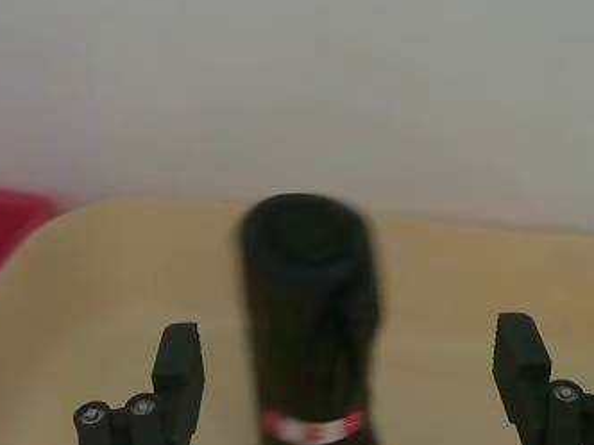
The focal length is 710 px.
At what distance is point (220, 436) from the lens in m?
0.348

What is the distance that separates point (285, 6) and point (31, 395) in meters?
0.226

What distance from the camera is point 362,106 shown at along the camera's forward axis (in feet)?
1.142

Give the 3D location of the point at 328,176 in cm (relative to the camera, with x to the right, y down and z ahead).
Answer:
(1.7, -2.5, 37.6)

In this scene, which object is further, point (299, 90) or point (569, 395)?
point (299, 90)

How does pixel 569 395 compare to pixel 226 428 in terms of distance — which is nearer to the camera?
pixel 569 395

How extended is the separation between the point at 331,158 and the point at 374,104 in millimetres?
39

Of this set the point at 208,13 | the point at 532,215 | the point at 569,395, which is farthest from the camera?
the point at 532,215

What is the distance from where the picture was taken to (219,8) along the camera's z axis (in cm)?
33.0

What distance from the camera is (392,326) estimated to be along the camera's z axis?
396 millimetres

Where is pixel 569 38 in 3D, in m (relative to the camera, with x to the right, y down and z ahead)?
(0.124, -0.084, 0.311)

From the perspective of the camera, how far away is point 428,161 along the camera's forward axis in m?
0.360

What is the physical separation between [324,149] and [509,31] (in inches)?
4.29

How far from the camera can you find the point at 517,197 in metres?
0.363

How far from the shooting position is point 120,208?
37.7 cm

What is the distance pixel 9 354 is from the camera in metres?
0.333

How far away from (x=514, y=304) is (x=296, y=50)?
0.178 meters
